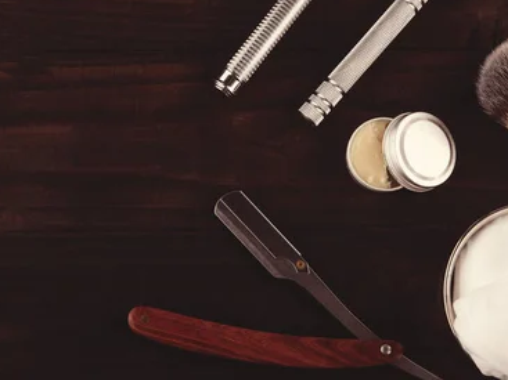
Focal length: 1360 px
Operator: What's the real length of the wooden razor handle seen at x=259, y=343, longest dimension?
Robot: My estimate is 5.0 in.
Operator: I'm curious how wide the wooden razor handle seen at x=259, y=343 is.
Robot: Maybe 0.6 in.
Operator: The wooden razor handle seen at x=259, y=343 — depth?
Robot: 25.5 in from the camera.
